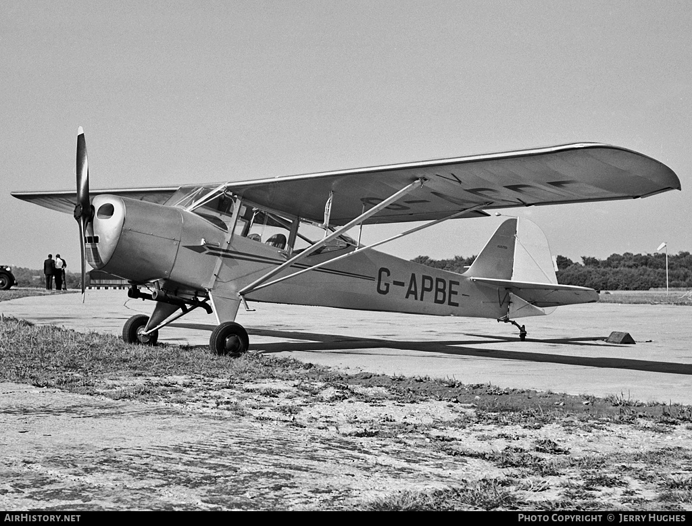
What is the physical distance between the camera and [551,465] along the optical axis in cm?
355

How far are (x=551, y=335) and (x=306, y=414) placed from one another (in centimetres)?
1016

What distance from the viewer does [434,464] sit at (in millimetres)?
3541

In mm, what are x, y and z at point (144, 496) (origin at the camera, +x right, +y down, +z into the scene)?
(-825, 956, 2852)

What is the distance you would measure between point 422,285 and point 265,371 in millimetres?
5250

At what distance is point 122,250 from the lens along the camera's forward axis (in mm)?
8500

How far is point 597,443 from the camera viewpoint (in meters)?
4.17

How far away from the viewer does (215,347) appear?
28.3 ft

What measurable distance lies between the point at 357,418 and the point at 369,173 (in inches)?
185

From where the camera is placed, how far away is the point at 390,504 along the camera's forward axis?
110 inches

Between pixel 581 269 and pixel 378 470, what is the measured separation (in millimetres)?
66102

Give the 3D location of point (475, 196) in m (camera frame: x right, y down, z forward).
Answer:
(1.77, -0.91, 9.54)

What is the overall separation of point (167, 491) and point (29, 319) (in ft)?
44.0

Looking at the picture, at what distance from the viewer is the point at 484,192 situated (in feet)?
30.2

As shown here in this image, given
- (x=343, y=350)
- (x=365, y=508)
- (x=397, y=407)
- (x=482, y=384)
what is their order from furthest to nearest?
(x=343, y=350) → (x=482, y=384) → (x=397, y=407) → (x=365, y=508)

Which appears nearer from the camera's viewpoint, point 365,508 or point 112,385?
point 365,508

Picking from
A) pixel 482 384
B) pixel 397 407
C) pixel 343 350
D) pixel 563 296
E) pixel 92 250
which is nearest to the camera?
pixel 397 407

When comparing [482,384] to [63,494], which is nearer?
[63,494]

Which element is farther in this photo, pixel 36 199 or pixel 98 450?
pixel 36 199

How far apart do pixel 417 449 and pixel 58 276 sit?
35.9m

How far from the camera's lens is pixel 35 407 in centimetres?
493

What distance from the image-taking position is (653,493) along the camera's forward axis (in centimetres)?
300

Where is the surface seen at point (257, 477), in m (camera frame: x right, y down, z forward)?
(-0.41, 0.98, 3.21)
